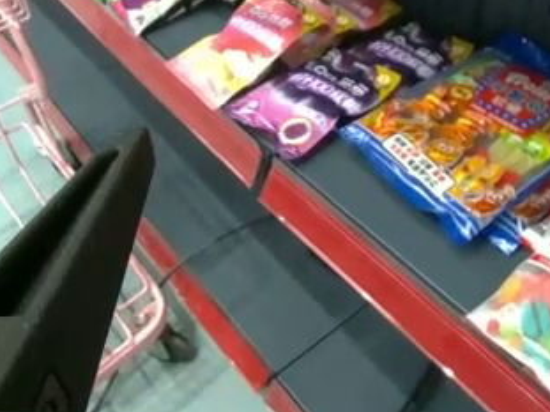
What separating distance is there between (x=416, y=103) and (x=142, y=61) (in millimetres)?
351

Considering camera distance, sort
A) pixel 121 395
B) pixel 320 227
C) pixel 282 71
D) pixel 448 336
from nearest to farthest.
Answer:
pixel 448 336
pixel 320 227
pixel 282 71
pixel 121 395

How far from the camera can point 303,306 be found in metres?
0.91

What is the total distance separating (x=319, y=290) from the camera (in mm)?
919

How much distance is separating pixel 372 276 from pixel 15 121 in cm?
118.8

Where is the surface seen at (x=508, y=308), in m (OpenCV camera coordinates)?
(0.170, 0.074, 0.415)

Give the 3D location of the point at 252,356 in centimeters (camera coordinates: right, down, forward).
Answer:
(-2.9, 21.9, 87.9)

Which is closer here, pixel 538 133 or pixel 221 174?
pixel 538 133

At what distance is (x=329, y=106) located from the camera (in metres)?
0.57

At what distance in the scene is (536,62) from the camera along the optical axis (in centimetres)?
55.7

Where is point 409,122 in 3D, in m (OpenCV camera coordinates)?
(0.123, -0.076, 0.519)

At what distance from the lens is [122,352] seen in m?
0.88

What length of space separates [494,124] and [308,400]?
490 millimetres

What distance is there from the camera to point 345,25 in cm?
66.0

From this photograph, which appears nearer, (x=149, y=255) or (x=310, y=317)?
(x=310, y=317)

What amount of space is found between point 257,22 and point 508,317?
42.1cm

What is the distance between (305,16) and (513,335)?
1.352 feet

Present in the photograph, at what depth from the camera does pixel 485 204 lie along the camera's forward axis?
453 millimetres

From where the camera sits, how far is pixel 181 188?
1.09m

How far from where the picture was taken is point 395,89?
58.3cm

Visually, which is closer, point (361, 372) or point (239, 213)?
point (361, 372)

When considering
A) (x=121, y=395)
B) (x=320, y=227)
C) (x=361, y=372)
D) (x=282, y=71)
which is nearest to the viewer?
(x=320, y=227)

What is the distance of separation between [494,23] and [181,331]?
2.280 feet
